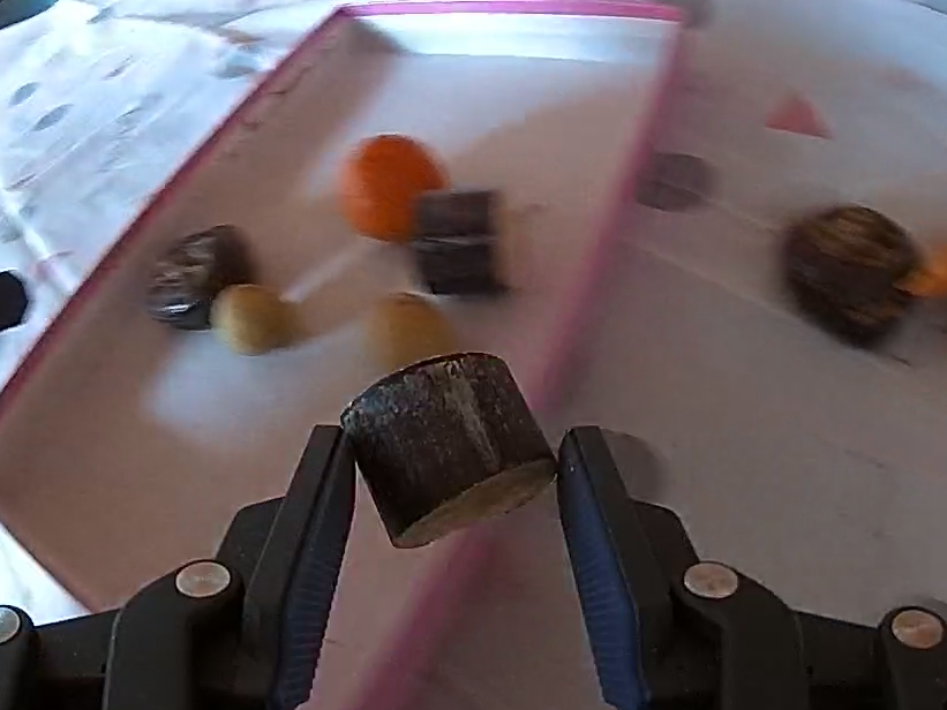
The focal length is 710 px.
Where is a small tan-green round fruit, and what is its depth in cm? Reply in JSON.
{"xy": [254, 323], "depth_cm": 23.3}
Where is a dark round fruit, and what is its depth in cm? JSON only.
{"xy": [844, 259], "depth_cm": 19.0}
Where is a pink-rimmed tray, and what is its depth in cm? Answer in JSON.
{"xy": [120, 447], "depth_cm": 23.4}
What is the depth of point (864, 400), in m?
0.183
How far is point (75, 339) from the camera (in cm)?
25.7
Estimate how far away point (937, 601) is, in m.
0.138
